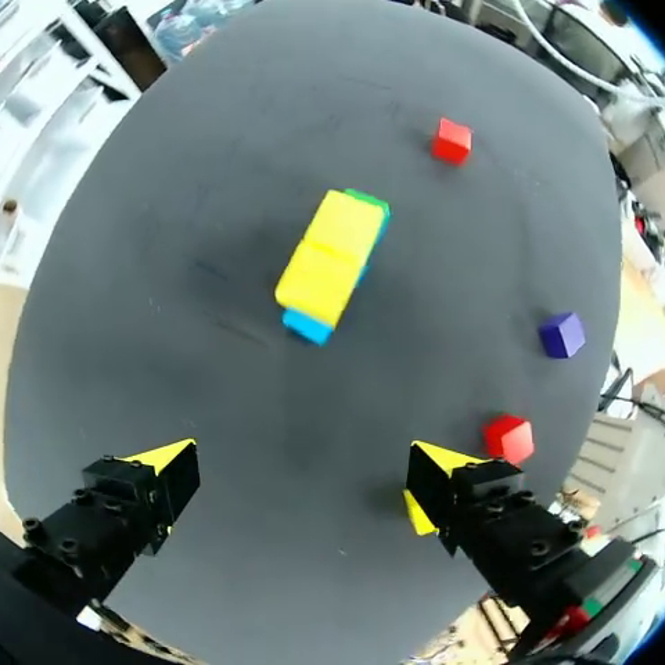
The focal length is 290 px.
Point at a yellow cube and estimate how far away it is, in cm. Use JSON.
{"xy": [317, 283], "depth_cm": 13.2}
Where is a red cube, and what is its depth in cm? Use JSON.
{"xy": [452, 142], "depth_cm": 18.6}
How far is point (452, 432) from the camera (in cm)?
20.3
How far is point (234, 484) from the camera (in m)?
0.217
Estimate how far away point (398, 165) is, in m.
0.219
